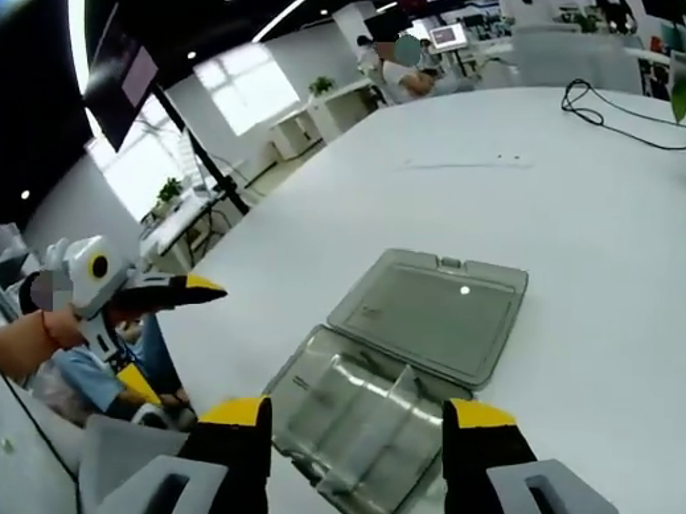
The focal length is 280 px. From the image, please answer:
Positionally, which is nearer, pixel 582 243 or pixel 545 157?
pixel 582 243

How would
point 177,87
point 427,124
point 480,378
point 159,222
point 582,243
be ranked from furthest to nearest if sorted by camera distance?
point 177,87 → point 159,222 → point 427,124 → point 582,243 → point 480,378

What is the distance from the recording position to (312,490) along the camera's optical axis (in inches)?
6.89

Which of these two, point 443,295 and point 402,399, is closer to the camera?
point 402,399

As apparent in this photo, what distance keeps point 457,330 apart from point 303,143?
499.4cm

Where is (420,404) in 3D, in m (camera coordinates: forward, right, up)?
(0.198, 0.063, -0.120)

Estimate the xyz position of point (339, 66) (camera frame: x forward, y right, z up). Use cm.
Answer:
(531.0, -14.9, 434.9)

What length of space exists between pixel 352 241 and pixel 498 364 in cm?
28.6

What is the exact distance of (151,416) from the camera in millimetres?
627

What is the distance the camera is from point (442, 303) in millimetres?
241

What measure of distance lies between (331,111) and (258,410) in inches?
157.59

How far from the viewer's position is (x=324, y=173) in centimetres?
75.4

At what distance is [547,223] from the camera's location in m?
0.27

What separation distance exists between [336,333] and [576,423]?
8.84 inches

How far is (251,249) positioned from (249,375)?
1.116 ft

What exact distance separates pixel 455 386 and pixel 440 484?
78 mm

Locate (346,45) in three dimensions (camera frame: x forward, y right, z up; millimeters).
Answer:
(5261, 15, 5048)

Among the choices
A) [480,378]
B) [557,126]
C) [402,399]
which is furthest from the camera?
[557,126]

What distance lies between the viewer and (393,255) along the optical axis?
0.31 m

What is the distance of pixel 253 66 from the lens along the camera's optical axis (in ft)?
14.40

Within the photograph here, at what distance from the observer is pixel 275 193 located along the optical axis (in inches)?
33.15

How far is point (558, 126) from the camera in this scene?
410 millimetres

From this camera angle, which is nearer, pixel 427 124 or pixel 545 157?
pixel 545 157
